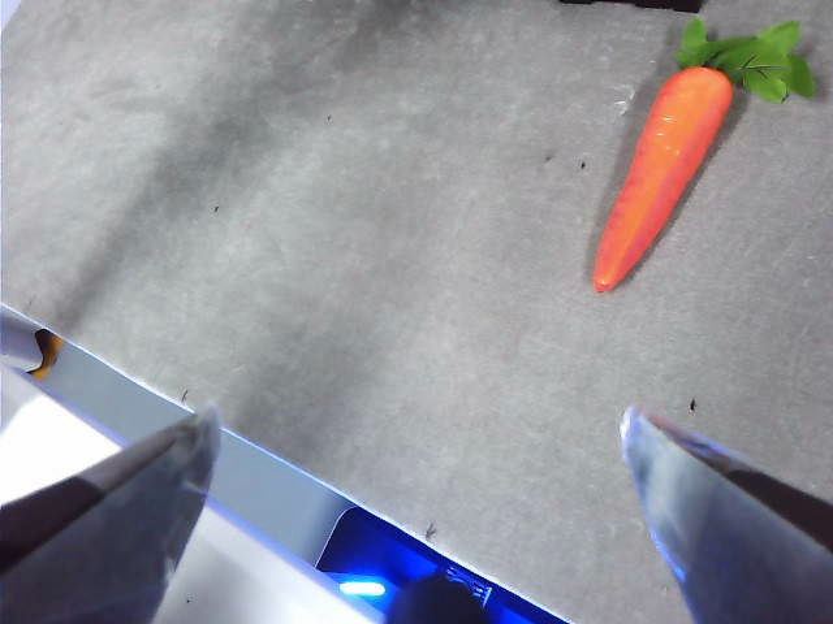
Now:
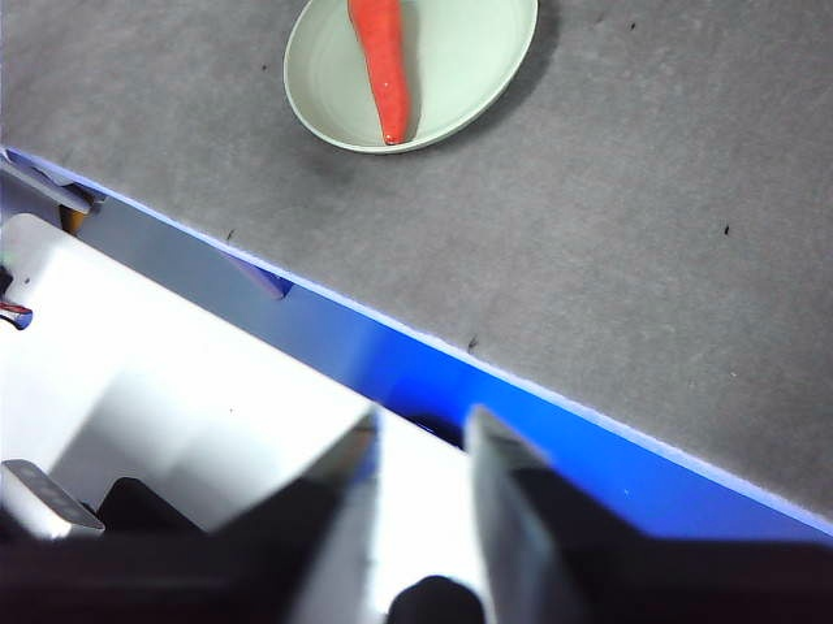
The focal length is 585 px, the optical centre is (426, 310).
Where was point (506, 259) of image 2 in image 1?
[463, 431]
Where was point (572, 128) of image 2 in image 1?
[524, 280]
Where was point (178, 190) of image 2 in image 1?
[135, 344]
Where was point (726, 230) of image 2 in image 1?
[693, 405]
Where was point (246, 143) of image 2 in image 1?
[200, 292]
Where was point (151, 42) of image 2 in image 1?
[108, 180]
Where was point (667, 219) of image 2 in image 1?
[628, 389]
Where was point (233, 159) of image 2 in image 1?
[187, 310]
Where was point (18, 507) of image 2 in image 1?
out of view
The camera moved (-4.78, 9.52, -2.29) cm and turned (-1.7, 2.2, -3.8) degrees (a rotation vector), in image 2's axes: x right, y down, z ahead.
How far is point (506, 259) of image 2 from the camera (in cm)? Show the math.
Match in image 1: (463, 431)
Lens distortion: small
With the camera's turn undone = (463, 431) rotated by (1.7, -2.2, 3.8) degrees = (433, 414)
Disparity in y = 414 - 259 = 155 px
Pixels from centre = 414 - 310 = 104 px
Depth = (focal length * move down - pixels from centre * move ahead) / disparity = (585 * 9.52 - 104 * (-2.29)) / 155 = (5569.2 - (-238.16)) / 155 = 5807.36 / 155 = 37.5 cm
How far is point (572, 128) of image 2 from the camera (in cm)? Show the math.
Match in image 1: (524, 280)
Lens distortion: small
With the camera's turn undone = (524, 280) rotated by (1.7, -2.2, 3.8) degrees = (504, 269)
Disparity in y = 269 - 128 = 141 px
Pixels from centre = 269 - 310 = -41 px
Depth = (focal length * move down - pixels from centre * move ahead) / disparity = (585 * 9.52 - (-41) * (-2.29)) / 141 = (5569.2 - 93.89) / 141 = 5475.31 / 141 = 38.8 cm
